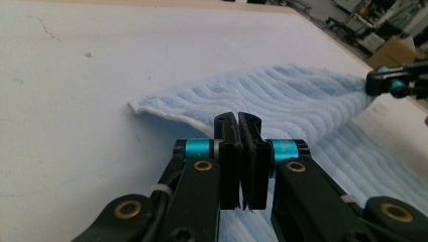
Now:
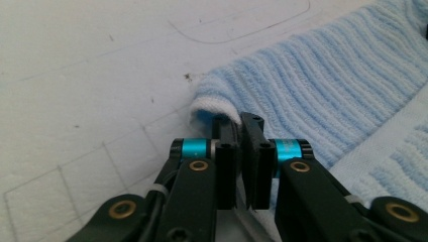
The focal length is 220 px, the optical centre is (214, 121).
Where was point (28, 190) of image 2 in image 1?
out of view
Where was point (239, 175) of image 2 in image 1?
on the gripper
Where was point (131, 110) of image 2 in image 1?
hidden
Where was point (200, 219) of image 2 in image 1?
on the gripper
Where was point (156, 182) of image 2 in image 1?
on the gripper
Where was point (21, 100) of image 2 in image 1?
[62, 205]
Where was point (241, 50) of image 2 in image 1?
hidden
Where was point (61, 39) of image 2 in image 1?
[94, 138]
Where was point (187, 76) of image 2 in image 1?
hidden
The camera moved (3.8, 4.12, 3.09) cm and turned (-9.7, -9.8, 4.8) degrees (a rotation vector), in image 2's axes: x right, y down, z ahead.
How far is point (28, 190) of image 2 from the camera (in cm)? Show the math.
In image 1: out of view, so can't triangulate
Estimated depth ≈ 8.9 cm
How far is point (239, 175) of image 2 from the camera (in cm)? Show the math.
In image 1: it moves with the camera, so can't triangulate
Estimated depth ≈ 9.1 cm
